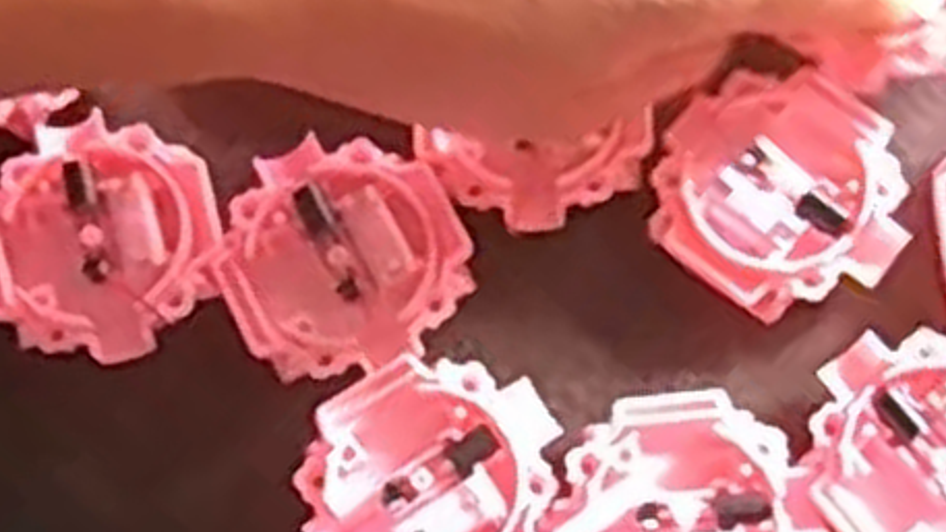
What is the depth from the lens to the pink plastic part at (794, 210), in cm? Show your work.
Opposite edges: (649, 185), (907, 185)
Physical size across the line of sight ≈ 5.7 cm
Size in pixels = 907 − 649 = 258 px
Focal length ≈ 1550 px
Distance from the camera = focal length × physical size / size in pixels = 1550 × 5.7 / 258 = 34.2 cm
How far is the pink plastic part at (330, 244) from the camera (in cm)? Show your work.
Opposite edges: (218, 268), (470, 268)
Physical size across the line of sight ≈ 5.5 cm
Size in pixels = 470 − 218 = 252 px
Distance from the camera = focal length × physical size / size in pixels = 1550 × 5.5 / 252 = 33.8 cm
